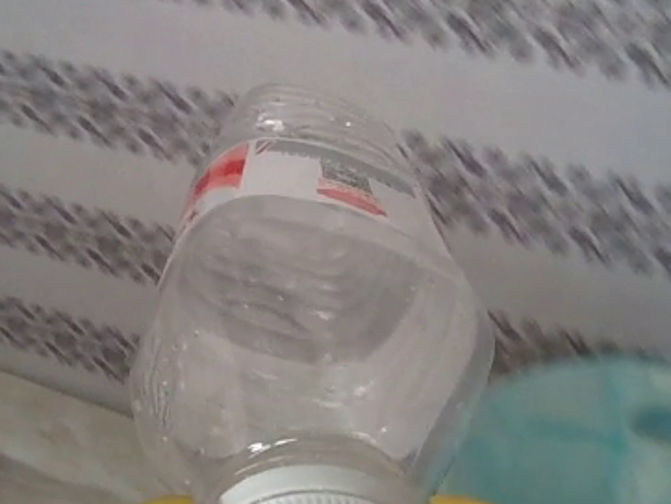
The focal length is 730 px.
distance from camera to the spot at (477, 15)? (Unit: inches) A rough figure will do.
The camera is 20 in from the spot at (477, 15).
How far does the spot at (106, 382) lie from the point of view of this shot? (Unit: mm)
I'd say 770 mm.
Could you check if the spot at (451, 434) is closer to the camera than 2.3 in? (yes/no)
No.
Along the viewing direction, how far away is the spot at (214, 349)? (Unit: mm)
124 mm from the camera.
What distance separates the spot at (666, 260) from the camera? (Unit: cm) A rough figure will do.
Its depth is about 54 cm.
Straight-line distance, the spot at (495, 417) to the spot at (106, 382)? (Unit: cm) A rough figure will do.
Somewhere around 50 cm.
